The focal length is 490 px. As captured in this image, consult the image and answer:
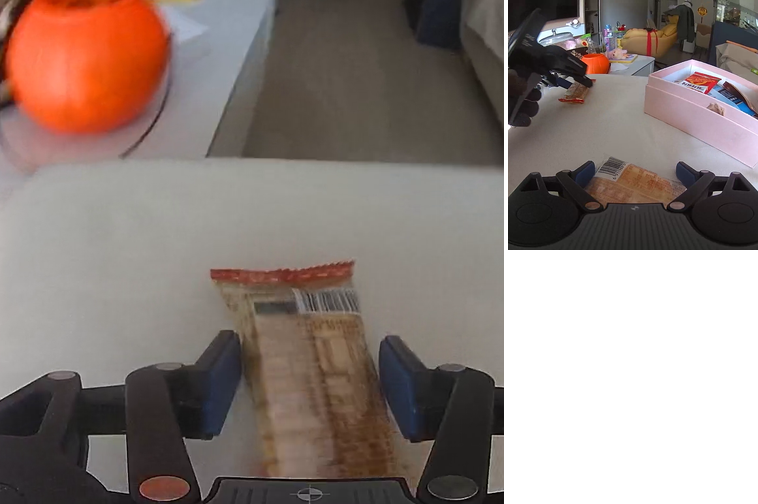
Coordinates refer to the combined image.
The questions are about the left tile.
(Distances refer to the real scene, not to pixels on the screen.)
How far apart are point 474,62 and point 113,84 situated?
55.07 inches

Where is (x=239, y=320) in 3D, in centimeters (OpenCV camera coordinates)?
(-0.4, 2.3, 16.7)

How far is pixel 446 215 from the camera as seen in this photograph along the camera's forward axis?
0.230 metres

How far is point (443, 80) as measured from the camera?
1.454 metres

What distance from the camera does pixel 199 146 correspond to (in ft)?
1.458

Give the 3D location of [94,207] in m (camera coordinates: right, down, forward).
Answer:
(-0.072, -0.020, 0.217)

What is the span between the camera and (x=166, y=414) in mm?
84

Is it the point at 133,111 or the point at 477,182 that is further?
the point at 133,111

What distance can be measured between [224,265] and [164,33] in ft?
0.973

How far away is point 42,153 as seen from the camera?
409mm

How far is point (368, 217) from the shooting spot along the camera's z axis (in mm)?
225

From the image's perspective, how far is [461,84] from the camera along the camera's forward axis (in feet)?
4.768

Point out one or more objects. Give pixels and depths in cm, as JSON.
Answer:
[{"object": "counter", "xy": [98, 242], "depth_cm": 20.3}, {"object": "long wrapped snack bar", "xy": [307, 353], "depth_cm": 14.7}]

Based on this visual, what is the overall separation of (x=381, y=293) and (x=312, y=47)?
1495mm

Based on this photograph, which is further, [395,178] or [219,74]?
[219,74]

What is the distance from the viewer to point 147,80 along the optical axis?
15.63 inches

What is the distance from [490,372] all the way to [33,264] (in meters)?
0.192

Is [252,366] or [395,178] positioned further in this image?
[395,178]
